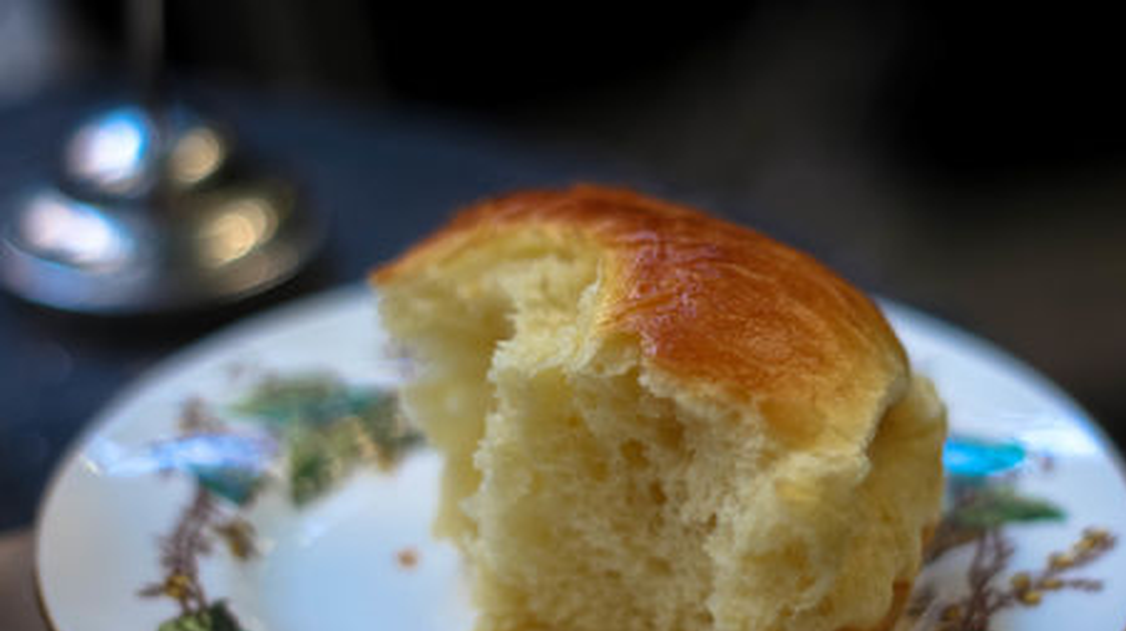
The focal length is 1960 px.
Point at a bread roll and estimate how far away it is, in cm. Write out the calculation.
Position in the image: (667, 445)
Opposite edges: (423, 242), (886, 624)
Apparent span = sqrt((886 - 423)^2 + (624 - 242)^2) = 600 px
Physical span: about 8.5 cm
Depth = focal length * physical span / apparent span = 1960 * 8.5 / 600 = 27.8 cm
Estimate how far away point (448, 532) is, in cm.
31.4
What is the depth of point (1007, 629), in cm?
27.8
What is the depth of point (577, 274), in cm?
29.3
